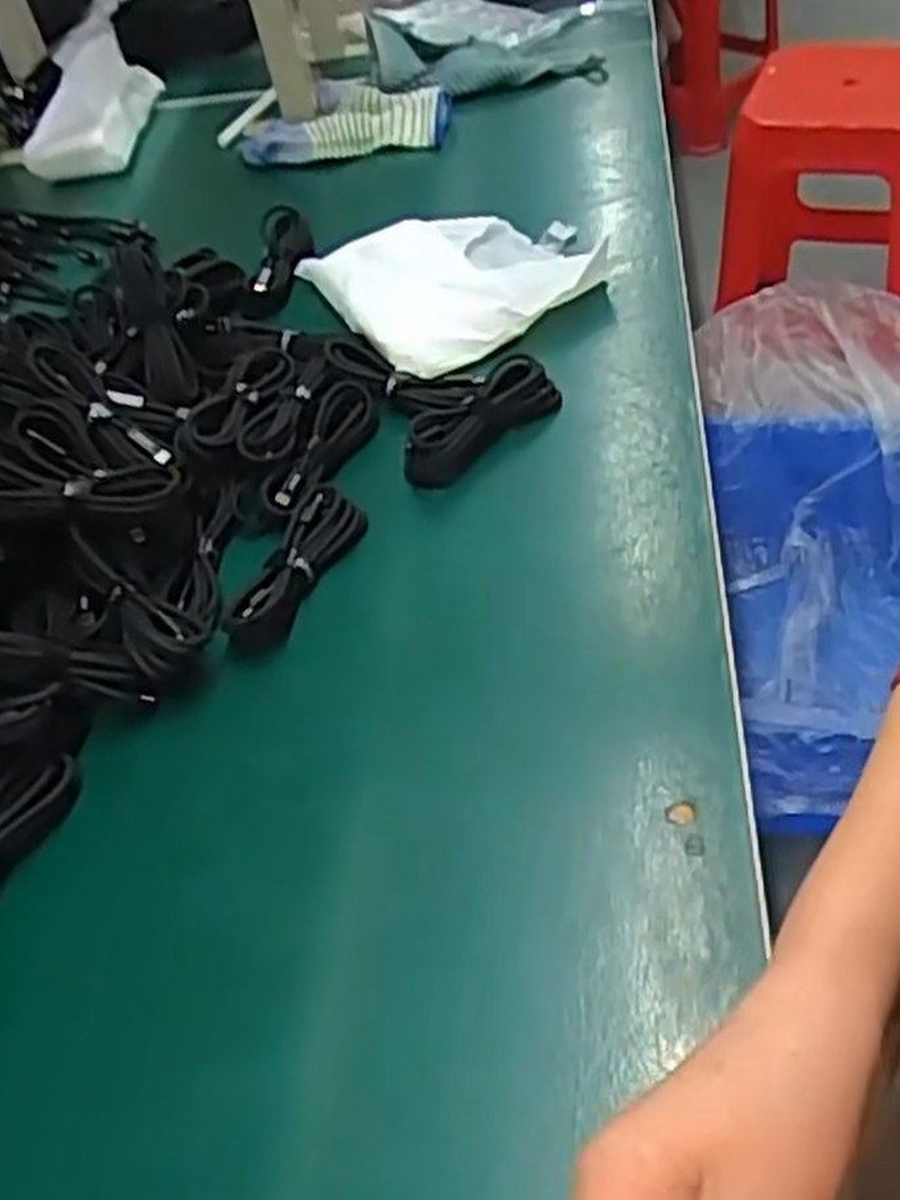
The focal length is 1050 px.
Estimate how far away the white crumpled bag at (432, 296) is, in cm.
73.9
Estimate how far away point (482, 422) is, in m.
0.61
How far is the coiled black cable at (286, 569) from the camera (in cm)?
56.0
